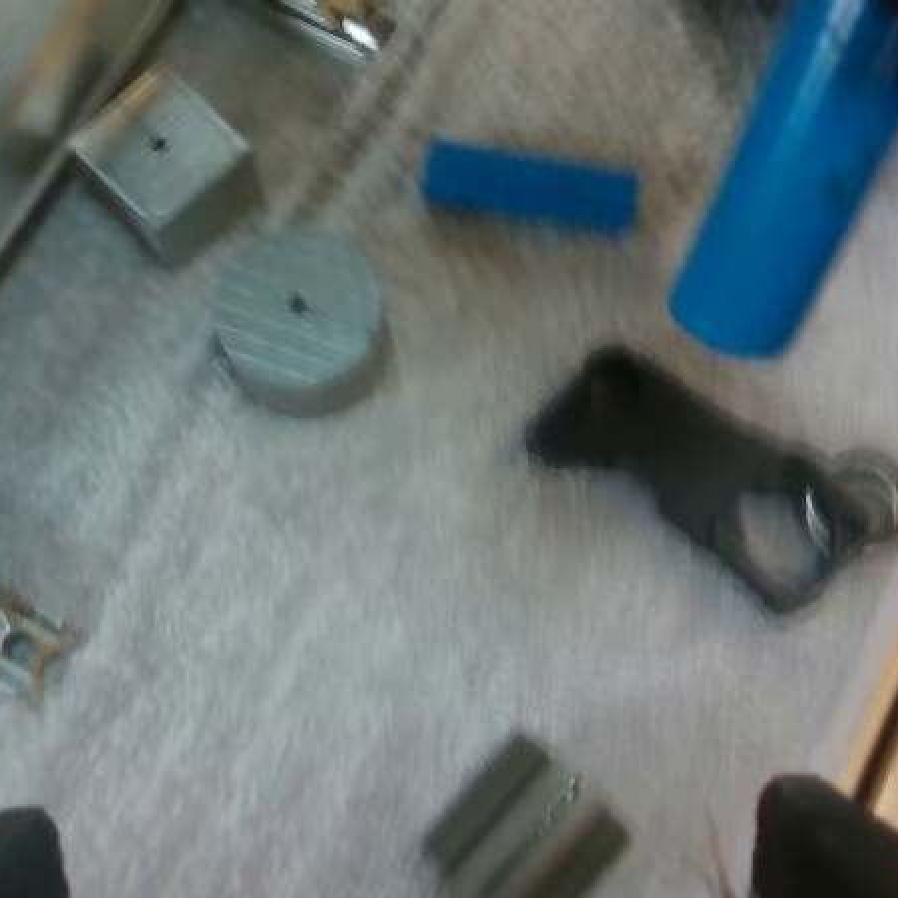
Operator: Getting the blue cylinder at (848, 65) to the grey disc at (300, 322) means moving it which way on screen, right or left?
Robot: left
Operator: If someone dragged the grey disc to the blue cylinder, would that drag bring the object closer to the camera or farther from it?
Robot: closer
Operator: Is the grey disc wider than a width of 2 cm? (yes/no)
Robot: yes
